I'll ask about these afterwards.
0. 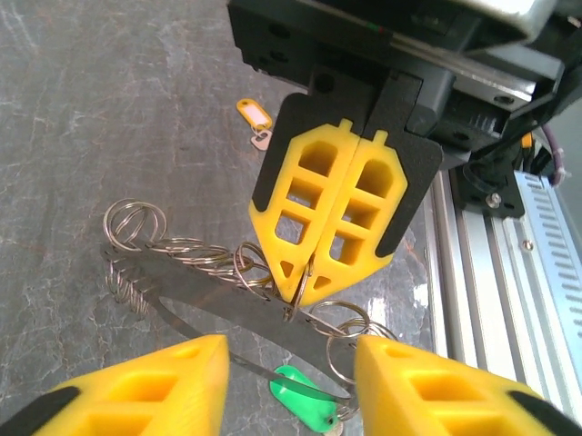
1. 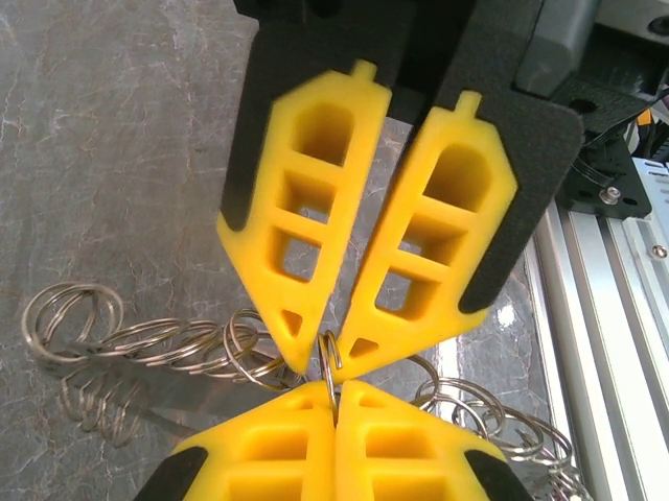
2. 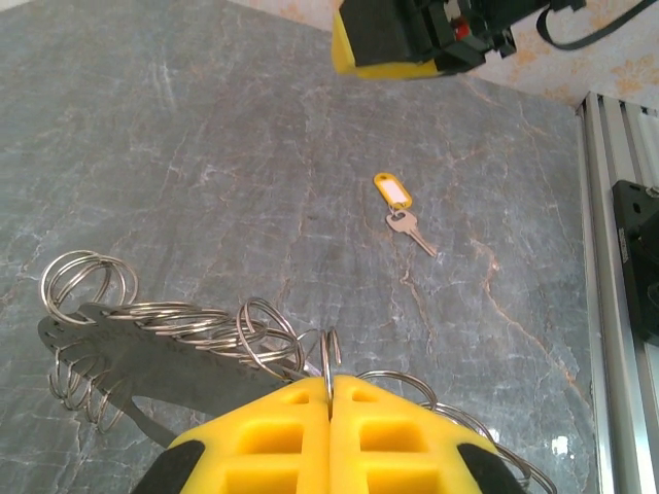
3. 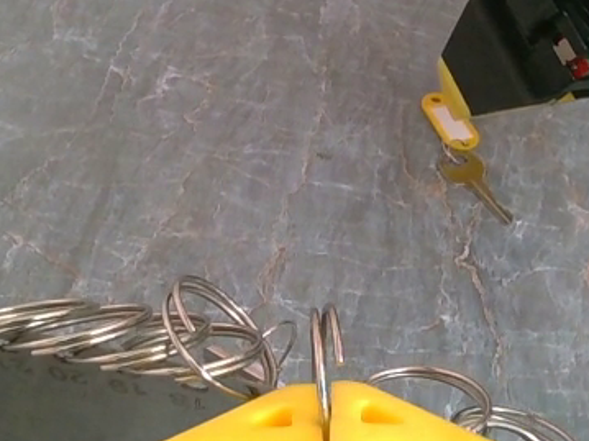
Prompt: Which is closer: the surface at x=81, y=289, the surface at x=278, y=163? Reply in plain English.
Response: The nearer to the camera, of the surface at x=81, y=289 and the surface at x=278, y=163, is the surface at x=81, y=289.

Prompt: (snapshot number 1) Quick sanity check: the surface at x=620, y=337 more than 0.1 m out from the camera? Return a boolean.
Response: true

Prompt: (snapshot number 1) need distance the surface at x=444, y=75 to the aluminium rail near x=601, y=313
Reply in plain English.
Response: The actual distance between the surface at x=444, y=75 and the aluminium rail near x=601, y=313 is close to 0.255 m.

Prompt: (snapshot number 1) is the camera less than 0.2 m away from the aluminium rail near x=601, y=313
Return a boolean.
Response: false

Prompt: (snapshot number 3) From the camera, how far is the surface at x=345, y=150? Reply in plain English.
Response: Seen from the camera, the surface at x=345, y=150 lies at a depth of 0.352 m.

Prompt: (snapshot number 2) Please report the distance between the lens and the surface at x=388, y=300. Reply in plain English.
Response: Relative to the camera, the surface at x=388, y=300 sits at a depth of 0.295 m.

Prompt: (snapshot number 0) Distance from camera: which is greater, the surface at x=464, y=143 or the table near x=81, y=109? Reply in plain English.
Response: Checking the surface at x=464, y=143 against the table near x=81, y=109, the farther from the camera turns out to be the table near x=81, y=109.

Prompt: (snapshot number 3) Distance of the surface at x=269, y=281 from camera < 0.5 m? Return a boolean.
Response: true

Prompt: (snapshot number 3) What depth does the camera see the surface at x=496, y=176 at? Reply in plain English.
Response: From where the picture was taken, the surface at x=496, y=176 is about 0.355 m away.

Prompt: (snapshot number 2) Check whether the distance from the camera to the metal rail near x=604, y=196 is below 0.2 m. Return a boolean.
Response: false

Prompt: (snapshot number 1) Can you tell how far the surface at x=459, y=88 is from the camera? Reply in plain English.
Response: The camera sees the surface at x=459, y=88 at a depth of 0.070 m.

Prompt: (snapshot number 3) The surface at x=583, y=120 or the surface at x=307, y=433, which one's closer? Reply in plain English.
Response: Depth-wise, of the surface at x=307, y=433 and the surface at x=583, y=120, the nearer is the surface at x=307, y=433.

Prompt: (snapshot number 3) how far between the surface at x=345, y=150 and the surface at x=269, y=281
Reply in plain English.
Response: As the crow flies, the surface at x=345, y=150 to the surface at x=269, y=281 is 0.096 m.

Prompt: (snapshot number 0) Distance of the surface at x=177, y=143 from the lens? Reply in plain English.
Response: The depth of the surface at x=177, y=143 is 0.331 m.

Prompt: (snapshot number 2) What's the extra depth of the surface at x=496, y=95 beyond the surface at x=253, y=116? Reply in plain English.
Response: Along the depth axis, the surface at x=496, y=95 lies beyond the surface at x=253, y=116 by 0.105 m.

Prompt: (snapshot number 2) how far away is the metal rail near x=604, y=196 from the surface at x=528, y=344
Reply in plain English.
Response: The metal rail near x=604, y=196 lies at a distance from the surface at x=528, y=344 of about 0.226 m.

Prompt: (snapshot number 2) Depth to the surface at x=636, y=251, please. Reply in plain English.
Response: The camera sees the surface at x=636, y=251 at a depth of 0.350 m.

